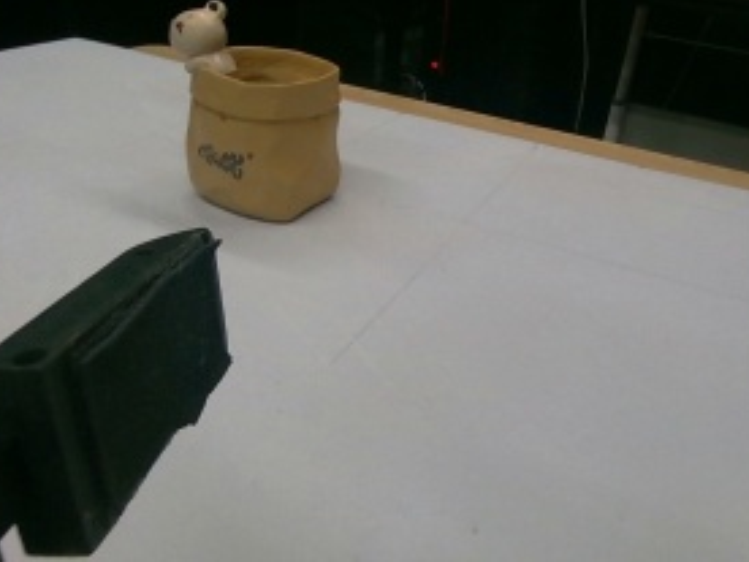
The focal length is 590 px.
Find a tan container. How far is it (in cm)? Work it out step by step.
Position in the image: (267, 107)
Endpoints: (188, 134), (335, 134)
Span in pixels = 335 - 188 = 147 px
Physical span ~ 7.8 cm
Depth = focal length * physical span / span in pixels = 590 * 7.8 / 147 = 31.3 cm
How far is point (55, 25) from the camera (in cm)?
129.2
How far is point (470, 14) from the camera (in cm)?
185.1
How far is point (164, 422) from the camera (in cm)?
7.5
